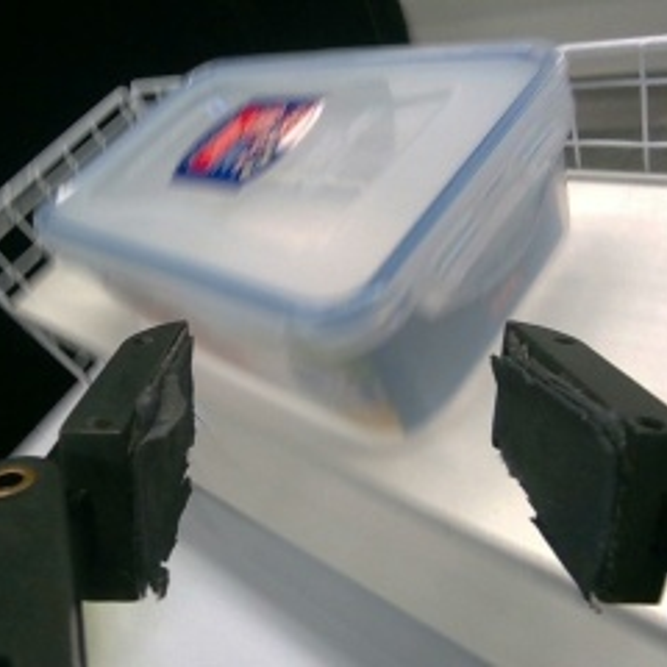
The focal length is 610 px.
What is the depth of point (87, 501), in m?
0.073
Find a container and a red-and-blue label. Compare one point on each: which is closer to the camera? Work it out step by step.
Container: pixel (318, 212), depth ≈ 17.5 cm
Red-and-blue label: pixel (248, 143), depth ≈ 22.0 cm
Comparison: 17.5 < 22.0
Closer: container
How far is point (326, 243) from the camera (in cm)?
16.5
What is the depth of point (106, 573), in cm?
7.5
